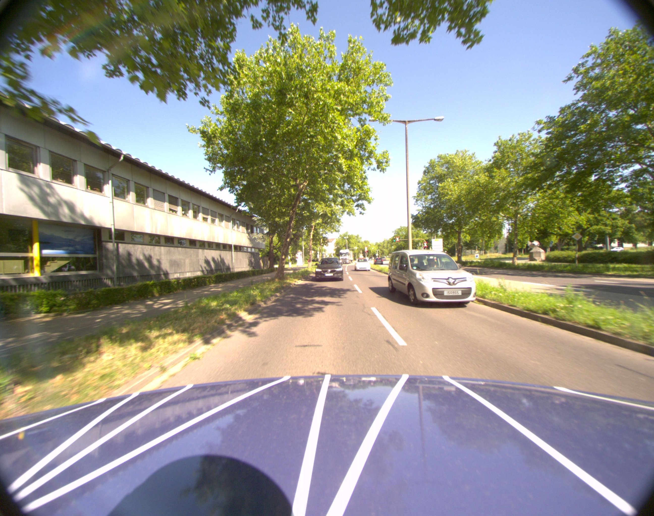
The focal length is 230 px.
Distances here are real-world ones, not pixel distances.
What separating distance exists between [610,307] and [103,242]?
918 inches

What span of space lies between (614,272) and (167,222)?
3190 cm

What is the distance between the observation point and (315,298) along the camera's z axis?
9.63 metres

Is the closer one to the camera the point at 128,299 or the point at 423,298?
the point at 423,298

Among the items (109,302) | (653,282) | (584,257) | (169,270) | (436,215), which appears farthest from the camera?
(436,215)

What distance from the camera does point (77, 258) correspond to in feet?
42.1

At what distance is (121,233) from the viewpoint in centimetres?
1584

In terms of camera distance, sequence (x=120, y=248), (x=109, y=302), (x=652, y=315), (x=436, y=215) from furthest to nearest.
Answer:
1. (x=436, y=215)
2. (x=120, y=248)
3. (x=109, y=302)
4. (x=652, y=315)

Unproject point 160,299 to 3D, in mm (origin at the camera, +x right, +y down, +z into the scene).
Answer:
(-8132, 1899, 11121)

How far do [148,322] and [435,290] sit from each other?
876 centimetres

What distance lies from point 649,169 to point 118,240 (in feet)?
110

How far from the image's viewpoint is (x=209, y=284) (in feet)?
53.0

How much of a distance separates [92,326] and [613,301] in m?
16.2

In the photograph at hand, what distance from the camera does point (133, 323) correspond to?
6901 mm

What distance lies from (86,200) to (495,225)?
39892 millimetres

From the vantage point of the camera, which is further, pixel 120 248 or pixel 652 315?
pixel 120 248

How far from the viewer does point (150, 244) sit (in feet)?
57.2

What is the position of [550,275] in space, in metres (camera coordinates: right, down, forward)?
(15.76, 1.05, 16.31)

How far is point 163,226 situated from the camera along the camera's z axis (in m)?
18.0

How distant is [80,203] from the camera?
12401mm

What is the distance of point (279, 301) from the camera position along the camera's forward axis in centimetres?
913

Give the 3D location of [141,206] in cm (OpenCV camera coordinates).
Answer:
(-1322, -380, 1628)
